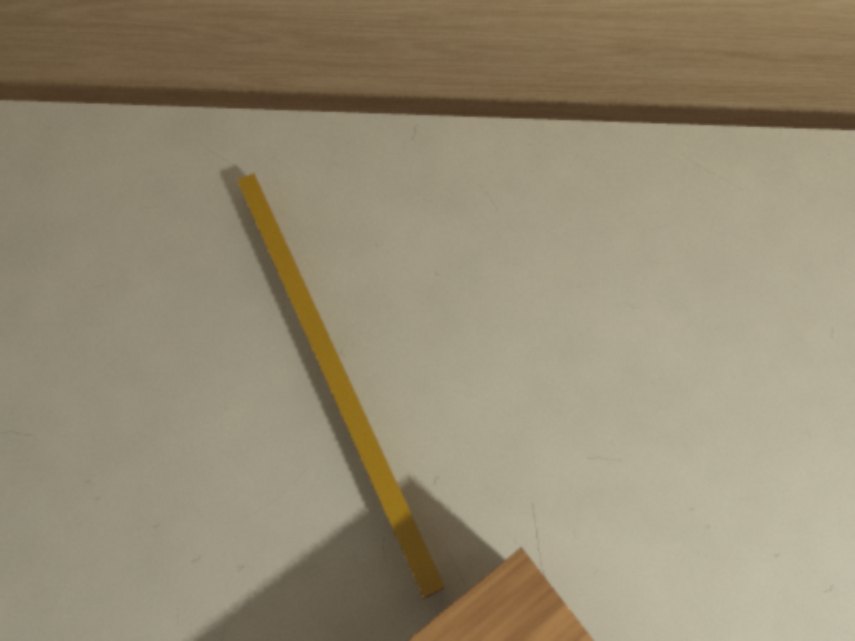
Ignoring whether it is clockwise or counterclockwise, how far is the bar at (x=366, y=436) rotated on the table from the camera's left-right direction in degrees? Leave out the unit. 64
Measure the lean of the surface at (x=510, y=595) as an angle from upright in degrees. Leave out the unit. 90
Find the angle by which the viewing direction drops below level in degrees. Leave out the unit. 66
